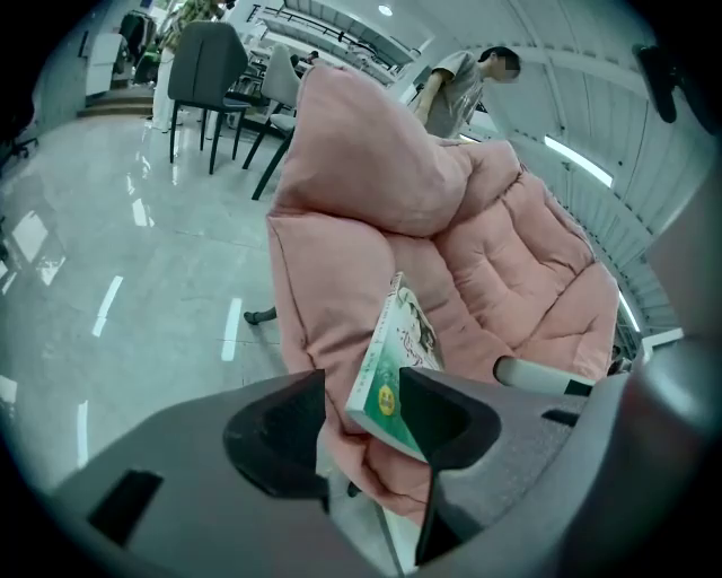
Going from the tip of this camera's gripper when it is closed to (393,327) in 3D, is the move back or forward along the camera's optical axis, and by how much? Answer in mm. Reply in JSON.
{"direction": "forward", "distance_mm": 35}

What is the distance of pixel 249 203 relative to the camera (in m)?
0.737

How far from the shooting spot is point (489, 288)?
35.7 centimetres

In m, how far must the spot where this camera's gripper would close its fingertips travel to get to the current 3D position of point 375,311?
0.054

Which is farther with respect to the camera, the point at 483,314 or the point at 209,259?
the point at 209,259

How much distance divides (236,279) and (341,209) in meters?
0.519

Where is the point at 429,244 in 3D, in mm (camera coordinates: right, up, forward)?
(139, 90, 339)

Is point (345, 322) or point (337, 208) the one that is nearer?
point (345, 322)

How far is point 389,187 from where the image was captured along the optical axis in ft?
0.563

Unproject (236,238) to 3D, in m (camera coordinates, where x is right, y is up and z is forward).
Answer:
(-0.503, 0.193, 0.579)

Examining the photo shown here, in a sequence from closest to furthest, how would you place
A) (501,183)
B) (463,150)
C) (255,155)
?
(463,150), (501,183), (255,155)

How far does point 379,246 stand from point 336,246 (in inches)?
2.39

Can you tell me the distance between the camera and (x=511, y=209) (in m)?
0.368

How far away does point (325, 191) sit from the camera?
5.57 inches

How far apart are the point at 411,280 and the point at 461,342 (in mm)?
161

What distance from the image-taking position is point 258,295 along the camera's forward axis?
1.672ft

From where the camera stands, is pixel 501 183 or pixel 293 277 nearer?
pixel 293 277

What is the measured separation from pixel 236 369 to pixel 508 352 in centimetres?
63.3

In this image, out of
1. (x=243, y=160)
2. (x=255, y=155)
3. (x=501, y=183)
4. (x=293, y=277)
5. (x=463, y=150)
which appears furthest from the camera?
(x=255, y=155)

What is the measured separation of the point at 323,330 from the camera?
0.441 ft

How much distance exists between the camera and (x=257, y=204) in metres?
0.762

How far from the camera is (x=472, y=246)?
373 millimetres

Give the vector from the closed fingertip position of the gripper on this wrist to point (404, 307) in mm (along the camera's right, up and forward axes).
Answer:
(39, 30, 79)

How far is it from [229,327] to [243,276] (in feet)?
0.628

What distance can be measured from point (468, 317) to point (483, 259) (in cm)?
16.2

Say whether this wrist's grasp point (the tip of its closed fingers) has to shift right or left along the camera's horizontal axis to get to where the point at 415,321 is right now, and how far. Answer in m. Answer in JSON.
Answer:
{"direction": "right", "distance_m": 0.058}

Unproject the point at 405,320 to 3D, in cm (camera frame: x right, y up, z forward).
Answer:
(4.5, -3.5, 17.6)
